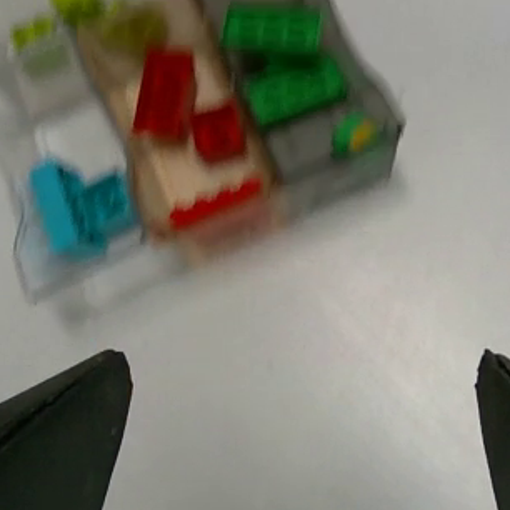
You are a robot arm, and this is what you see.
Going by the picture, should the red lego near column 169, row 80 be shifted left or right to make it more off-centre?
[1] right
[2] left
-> 2
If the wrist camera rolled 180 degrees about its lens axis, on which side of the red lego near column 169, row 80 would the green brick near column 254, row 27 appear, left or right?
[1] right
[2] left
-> 2
